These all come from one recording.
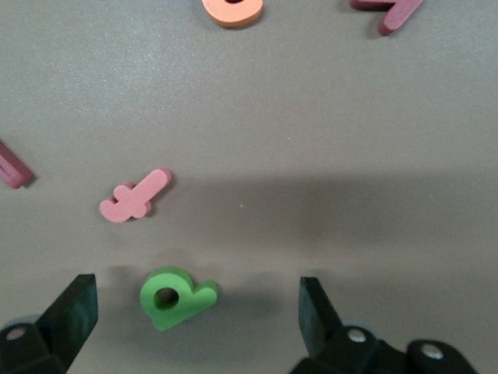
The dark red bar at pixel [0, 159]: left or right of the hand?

Left

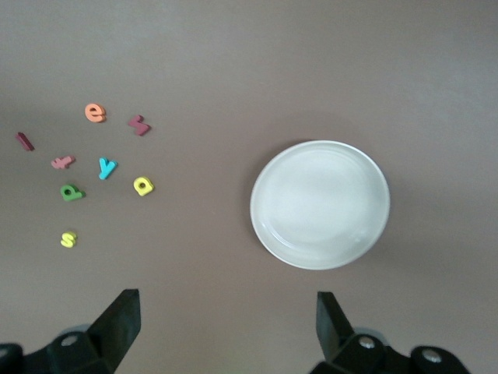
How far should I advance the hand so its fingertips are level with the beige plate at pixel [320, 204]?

Approx. 0.291 meters

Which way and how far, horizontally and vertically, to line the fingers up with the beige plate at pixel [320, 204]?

Right by 0.118 meters and up by 0.001 meters

